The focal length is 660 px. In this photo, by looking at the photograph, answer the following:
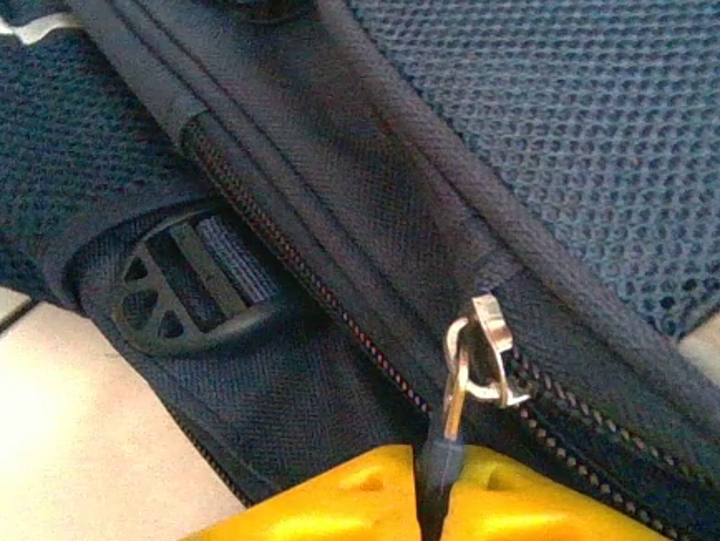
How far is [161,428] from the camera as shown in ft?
0.59

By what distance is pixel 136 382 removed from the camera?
18.6 cm

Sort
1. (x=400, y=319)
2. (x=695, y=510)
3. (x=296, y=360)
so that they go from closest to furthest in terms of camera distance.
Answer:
(x=695, y=510)
(x=400, y=319)
(x=296, y=360)

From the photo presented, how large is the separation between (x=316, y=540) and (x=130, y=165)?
99mm

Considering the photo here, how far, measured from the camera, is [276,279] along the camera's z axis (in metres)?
0.13

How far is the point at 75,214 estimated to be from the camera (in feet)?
0.46

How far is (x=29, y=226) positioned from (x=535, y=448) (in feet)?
0.37

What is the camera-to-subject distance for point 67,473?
183 mm

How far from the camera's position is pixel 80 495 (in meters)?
0.18

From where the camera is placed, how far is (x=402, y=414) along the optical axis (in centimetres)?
12.3

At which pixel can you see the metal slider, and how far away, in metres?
[486,344], 0.081 metres

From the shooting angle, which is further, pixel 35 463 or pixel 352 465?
pixel 35 463

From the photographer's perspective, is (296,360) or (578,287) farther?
(296,360)

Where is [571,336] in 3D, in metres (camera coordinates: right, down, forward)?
(0.025, 0.008, 0.077)

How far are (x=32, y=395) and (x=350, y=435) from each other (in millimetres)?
111

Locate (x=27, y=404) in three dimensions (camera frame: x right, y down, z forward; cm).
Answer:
(-9.3, 3.7, 19.1)

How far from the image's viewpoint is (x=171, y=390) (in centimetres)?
13.4

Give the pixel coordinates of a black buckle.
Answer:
(166,287)

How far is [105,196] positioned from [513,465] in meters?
0.10
